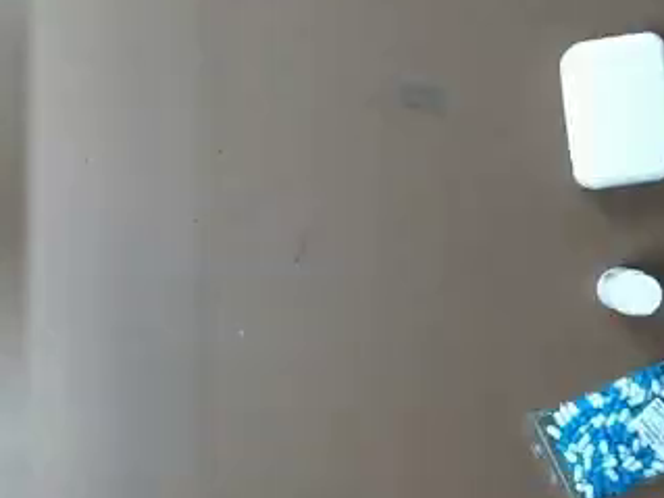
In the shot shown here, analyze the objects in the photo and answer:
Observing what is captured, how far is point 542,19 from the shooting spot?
0.62 m

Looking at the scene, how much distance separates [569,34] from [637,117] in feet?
0.28

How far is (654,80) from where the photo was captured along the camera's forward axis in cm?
58.2

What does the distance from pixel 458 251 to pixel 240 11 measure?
0.813 feet

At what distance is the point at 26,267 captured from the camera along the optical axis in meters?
0.63

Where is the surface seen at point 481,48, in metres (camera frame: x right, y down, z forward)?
(0.115, -0.153, 0.618)

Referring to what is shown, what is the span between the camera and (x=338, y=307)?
62.9 centimetres

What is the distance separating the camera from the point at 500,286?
0.62m

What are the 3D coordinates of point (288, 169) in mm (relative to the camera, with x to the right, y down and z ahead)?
(-33, -61, 626)

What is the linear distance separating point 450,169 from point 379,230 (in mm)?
72

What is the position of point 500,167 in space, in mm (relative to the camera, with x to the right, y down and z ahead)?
(130, -63, 621)

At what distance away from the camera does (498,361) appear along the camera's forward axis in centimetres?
62.7

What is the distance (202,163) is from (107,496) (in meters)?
0.28

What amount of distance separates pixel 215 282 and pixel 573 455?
12.23 inches

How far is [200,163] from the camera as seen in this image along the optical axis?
62.8 centimetres

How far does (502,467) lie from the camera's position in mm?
629

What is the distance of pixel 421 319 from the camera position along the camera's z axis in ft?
2.06

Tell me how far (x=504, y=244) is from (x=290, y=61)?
0.22 m
